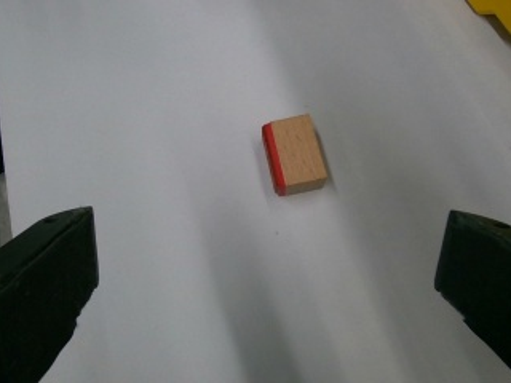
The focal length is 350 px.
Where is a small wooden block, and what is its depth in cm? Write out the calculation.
Position in the image: (296, 155)
Edge pixels: (285, 118), (303, 191)
Apparent size = √((303 − 285)² + (191 − 118)²) = 75 px
Physical size ≈ 3.8 cm
Depth = focal length × physical size / apparent size = 350 × 3.8 / 75 = 17.7 cm
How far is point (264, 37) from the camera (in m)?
0.210
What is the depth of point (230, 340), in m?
0.158
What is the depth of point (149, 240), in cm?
17.5
